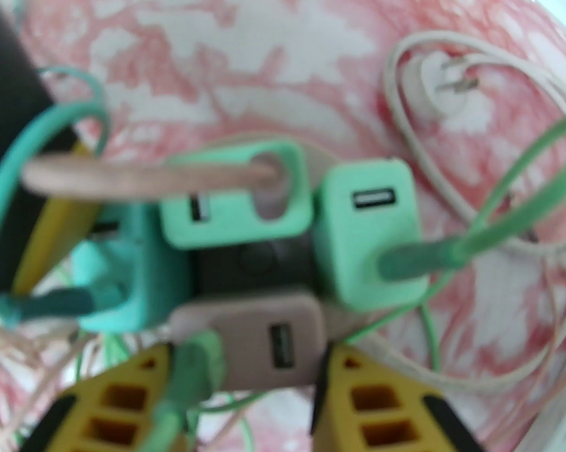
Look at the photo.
**Question:** Between pixel (222,445) and pixel (51,73), which is at greater depth?
Options: pixel (51,73) | pixel (222,445)
**Answer:** pixel (51,73)

**Question:** Between pixel (136,395) and pixel (35,327), which is further from where the shot was taken?
Options: pixel (35,327) | pixel (136,395)
**Answer:** pixel (35,327)

**Question:** what's the real distance pixel (528,374) to pixel (136,395)
Options: 20.5 cm | 13.1 cm | 32.2 cm | 8.3 cm
**Answer:** 20.5 cm

